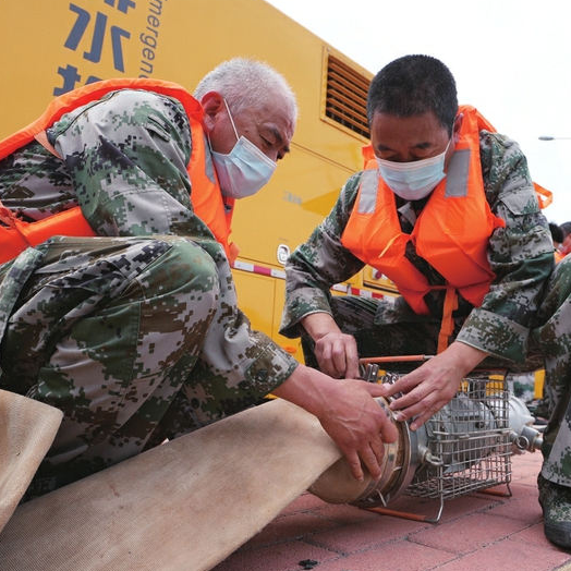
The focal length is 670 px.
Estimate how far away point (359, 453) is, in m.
1.019
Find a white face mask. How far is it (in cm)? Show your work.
Location: (242, 166)
Endpoints: (222, 98), (248, 196)
Apparent size = √((248 − 222)² + (196 − 98)²) = 101 px
Actual size ≈ 20.0 cm
Distance = focal length × actual size / apparent size = 670 × 20.0 / 101 = 132.7 cm
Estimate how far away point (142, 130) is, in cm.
104.7
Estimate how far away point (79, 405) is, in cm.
91.0
